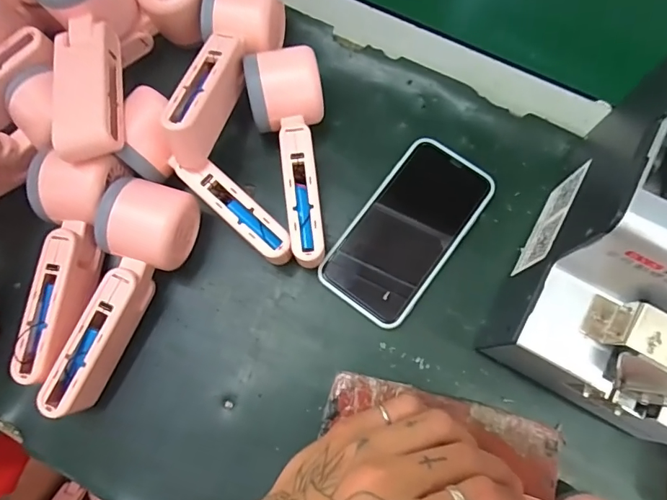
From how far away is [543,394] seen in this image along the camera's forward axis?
332 mm

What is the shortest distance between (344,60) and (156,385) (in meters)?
0.30

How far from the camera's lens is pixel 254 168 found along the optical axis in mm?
393

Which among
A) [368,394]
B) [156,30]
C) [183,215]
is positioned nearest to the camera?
[368,394]

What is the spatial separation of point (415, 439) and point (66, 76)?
1.058ft

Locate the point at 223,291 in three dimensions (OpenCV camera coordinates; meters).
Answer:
(-0.084, 0.032, 0.356)

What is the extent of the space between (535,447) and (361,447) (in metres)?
0.12

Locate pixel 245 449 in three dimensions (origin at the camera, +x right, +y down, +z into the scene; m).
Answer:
(-0.063, 0.144, 0.334)

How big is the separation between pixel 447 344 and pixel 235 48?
0.870ft

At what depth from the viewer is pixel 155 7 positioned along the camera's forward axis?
362 millimetres

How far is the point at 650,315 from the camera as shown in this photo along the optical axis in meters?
0.24

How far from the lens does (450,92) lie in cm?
38.6

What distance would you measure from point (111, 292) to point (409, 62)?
0.969 feet

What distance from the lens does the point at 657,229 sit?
0.697ft

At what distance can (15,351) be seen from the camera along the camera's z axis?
30.4 cm

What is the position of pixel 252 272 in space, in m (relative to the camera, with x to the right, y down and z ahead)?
(-0.062, 0.018, 0.358)

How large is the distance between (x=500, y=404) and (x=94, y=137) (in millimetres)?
332

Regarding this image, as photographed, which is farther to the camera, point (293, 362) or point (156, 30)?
point (156, 30)

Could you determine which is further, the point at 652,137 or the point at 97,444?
the point at 97,444

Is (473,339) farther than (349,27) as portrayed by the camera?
No

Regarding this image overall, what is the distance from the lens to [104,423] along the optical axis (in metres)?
0.34

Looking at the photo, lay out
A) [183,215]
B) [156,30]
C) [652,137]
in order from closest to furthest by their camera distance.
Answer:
[652,137] < [183,215] < [156,30]

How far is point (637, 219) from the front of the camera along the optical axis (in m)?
0.21
